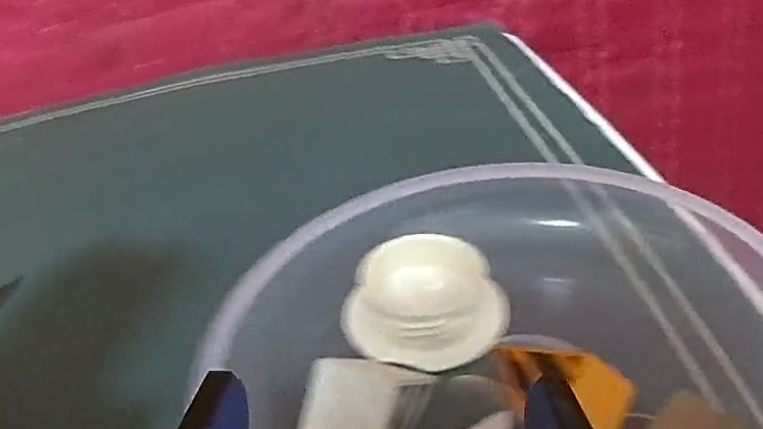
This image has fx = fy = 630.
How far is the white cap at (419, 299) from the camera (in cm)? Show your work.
Real span ≈ 6.3 cm
Edges: (355, 285), (508, 319)
Span in the image = √((508 − 355)² + (319 − 285)²) = 157 px
Distance = focal length × real span ÷ span in the image = 630 × 6.3 ÷ 157 = 25.3 cm
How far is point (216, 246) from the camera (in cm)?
33.3
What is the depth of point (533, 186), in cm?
28.8
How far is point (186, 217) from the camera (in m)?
0.363
